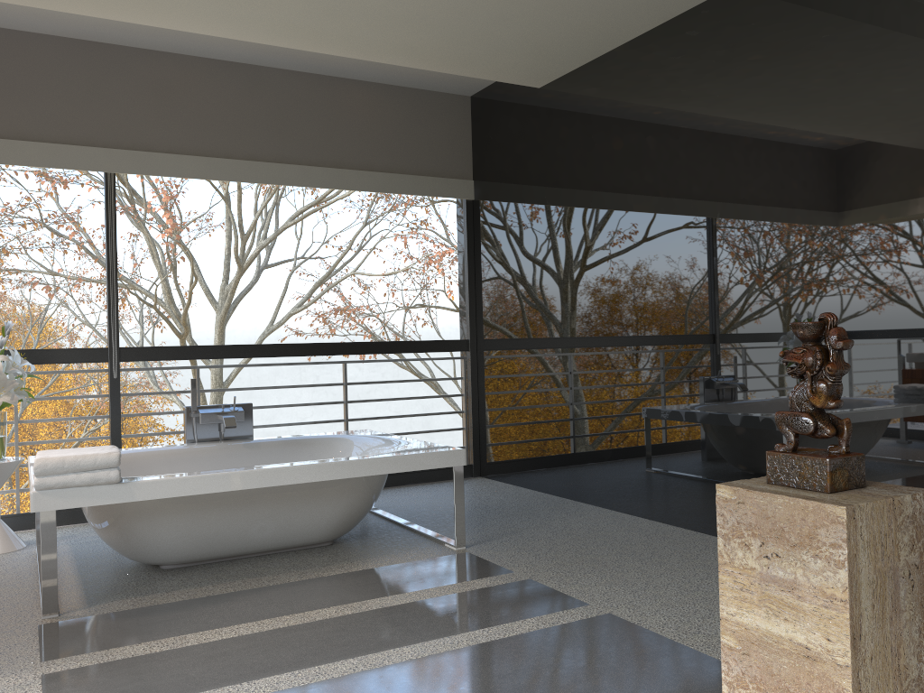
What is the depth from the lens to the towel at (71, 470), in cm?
332.7
